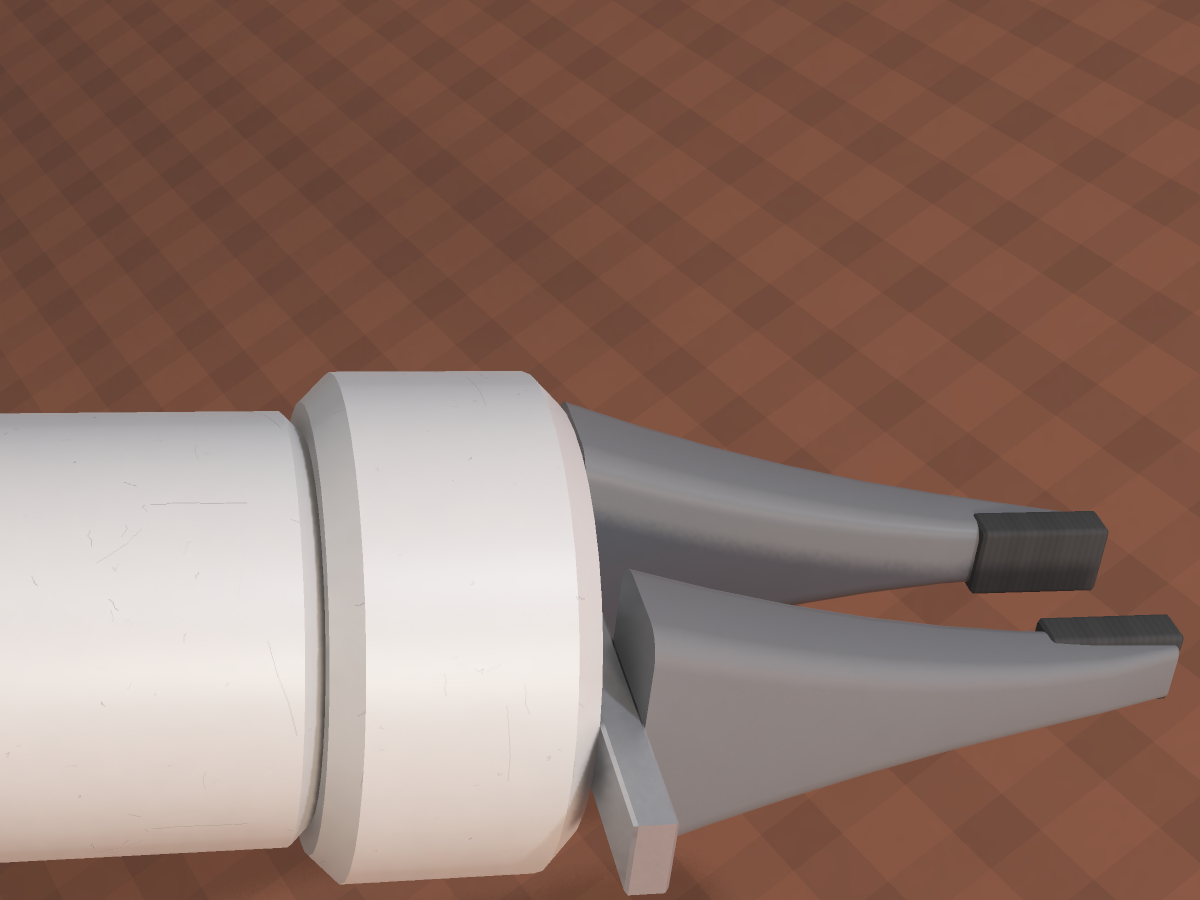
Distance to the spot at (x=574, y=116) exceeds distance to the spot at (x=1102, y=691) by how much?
Approx. 357 mm.
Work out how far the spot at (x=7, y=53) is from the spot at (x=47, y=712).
Approx. 627 mm.
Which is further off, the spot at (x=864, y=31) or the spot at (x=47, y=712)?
The spot at (x=864, y=31).
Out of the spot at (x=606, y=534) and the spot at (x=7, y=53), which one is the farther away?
The spot at (x=7, y=53).
